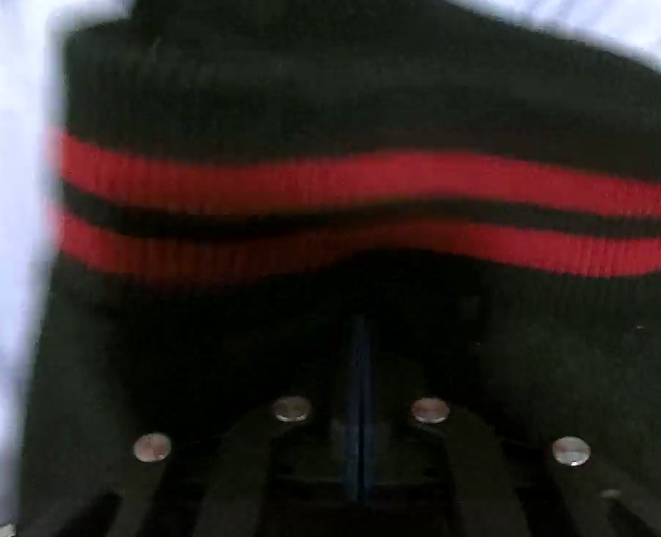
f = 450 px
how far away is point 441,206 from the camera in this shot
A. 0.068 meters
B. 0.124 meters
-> B
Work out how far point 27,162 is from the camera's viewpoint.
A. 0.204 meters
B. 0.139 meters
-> A
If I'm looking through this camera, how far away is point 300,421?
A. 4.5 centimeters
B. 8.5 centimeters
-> B
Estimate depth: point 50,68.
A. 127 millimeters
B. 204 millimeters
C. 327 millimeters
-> B
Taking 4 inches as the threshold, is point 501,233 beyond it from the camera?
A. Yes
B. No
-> A
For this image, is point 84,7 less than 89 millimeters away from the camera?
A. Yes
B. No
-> B
